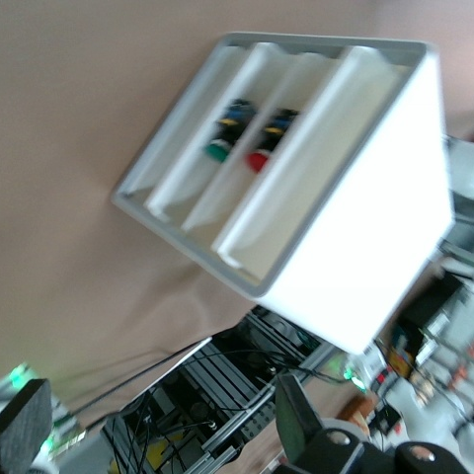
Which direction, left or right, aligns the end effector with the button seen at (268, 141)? right
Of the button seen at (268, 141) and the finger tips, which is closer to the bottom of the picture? the finger tips
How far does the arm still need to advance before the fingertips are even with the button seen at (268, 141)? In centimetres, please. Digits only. 28.2
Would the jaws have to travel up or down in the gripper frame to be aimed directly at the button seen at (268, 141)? up
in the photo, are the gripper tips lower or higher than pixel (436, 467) higher
